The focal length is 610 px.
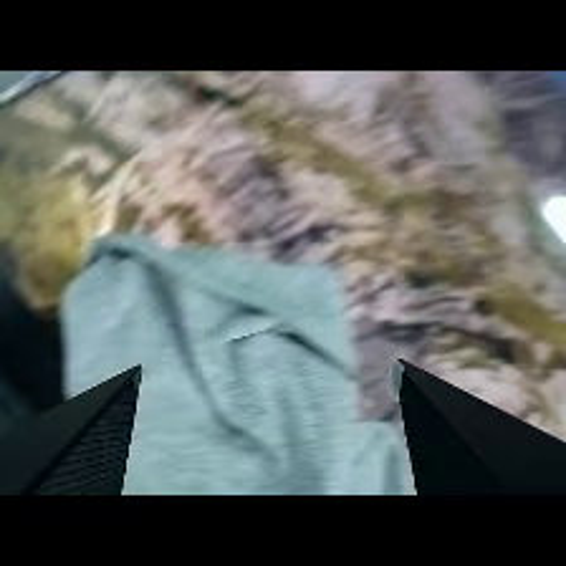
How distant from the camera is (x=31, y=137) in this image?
1.362 ft

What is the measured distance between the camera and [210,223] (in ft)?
1.409

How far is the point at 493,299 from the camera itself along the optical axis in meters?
0.482

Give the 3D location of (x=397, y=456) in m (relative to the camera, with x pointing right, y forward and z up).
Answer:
(0.093, 0.420, -0.113)

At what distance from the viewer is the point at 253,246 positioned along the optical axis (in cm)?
43.3

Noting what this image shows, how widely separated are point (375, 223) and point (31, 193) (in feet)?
0.817

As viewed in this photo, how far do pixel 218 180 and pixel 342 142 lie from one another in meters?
0.108

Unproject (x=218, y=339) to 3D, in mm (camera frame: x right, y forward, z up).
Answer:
(-30, 399, -31)

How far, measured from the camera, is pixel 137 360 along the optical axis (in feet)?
1.254

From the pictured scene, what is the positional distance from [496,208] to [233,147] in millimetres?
225

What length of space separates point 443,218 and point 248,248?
167 mm

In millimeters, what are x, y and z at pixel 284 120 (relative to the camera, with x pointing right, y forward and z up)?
(16, 469, 134)

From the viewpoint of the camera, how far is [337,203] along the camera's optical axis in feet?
1.518

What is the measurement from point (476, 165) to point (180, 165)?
0.249 metres

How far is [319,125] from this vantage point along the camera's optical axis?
1.561 feet

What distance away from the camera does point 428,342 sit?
0.457 metres

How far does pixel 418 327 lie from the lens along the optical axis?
1.500 feet

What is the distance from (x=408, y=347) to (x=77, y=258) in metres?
0.244
